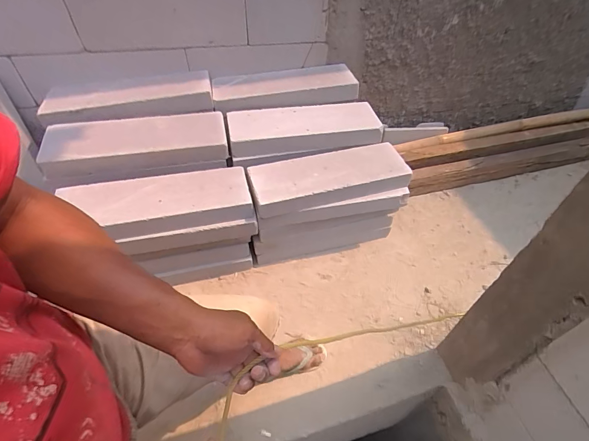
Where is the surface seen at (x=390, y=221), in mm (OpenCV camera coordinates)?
(413, 3, 1432)

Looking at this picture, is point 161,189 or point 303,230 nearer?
point 161,189

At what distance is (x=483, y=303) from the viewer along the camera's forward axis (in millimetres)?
886

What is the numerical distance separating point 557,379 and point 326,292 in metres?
0.760

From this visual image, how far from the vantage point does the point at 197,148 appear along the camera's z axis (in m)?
1.222

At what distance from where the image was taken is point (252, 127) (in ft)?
4.129

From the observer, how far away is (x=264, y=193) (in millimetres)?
1151

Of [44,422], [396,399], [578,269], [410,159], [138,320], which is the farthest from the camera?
[410,159]

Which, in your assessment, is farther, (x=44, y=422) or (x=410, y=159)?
(x=410, y=159)

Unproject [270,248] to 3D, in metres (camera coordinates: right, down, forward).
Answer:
(-0.094, 0.108, 1.341)

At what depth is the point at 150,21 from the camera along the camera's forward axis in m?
1.302

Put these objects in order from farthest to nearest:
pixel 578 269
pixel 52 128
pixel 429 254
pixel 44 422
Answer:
pixel 429 254 → pixel 52 128 → pixel 578 269 → pixel 44 422

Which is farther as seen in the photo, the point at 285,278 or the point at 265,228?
the point at 285,278

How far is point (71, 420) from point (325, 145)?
1.137 meters

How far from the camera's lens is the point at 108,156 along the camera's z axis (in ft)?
3.904

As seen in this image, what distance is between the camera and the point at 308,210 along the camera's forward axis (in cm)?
120.9

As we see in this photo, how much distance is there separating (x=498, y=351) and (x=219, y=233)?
90.0 cm

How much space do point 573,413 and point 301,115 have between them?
119.6 cm

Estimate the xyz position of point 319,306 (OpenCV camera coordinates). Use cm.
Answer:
(9.8, 32.7, 129.0)

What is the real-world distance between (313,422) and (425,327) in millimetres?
513

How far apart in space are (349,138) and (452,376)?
0.918 metres

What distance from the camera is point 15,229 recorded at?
36.2cm

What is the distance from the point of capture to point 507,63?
1.810 metres
